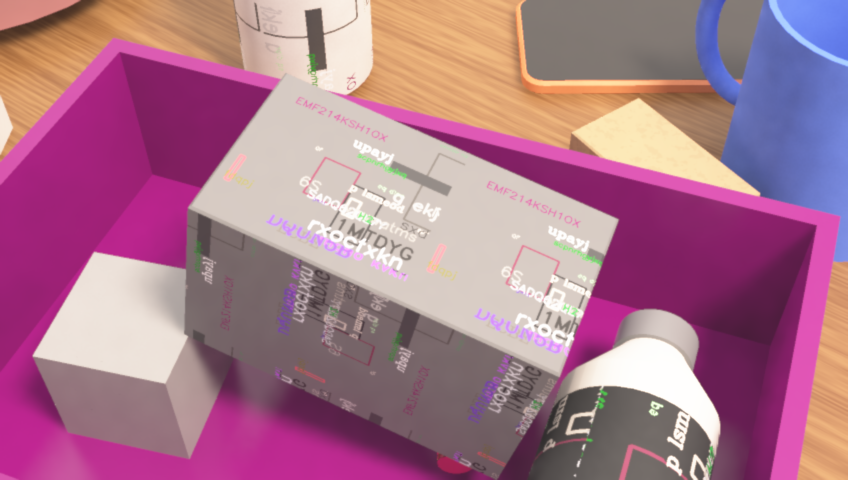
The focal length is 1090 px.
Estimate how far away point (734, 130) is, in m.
0.478
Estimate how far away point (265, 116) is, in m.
0.349
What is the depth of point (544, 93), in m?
0.548
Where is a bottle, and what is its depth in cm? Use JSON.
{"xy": [633, 410], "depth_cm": 34.8}
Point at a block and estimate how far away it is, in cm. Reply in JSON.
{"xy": [130, 358], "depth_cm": 37.8}
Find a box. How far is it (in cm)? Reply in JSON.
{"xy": [390, 273], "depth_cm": 32.3}
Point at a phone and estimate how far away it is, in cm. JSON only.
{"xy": [626, 45], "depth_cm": 56.3}
